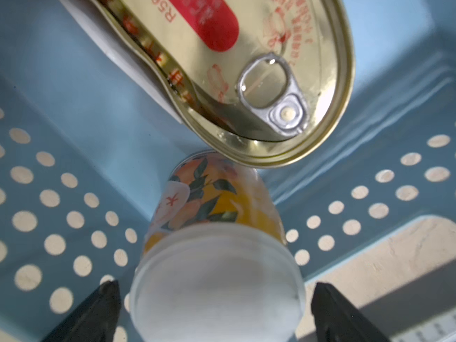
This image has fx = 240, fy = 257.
<question>Suppose you drive the end effector forward by 4cm. Would you still come up short of the light blue perforated basket at (1, 160)?</question>
<answer>no</answer>
<question>Suppose you drive the end effector forward by 1cm. Would you still come up short of the oval gold tin at (239, 48)?</question>
<answer>yes</answer>
<question>Where does the light blue perforated basket at (1, 160) sit laterally compared with the fingertips, in cm?</question>
<answer>Roughly 8.8cm left for the light blue perforated basket at (1, 160).</answer>
<question>How much should the claw move across and up or down to aim at the oval gold tin at (239, 48), in cm?</question>
<answer>Needs 0.7cm right and 8.4cm up to point at the oval gold tin at (239, 48).</answer>
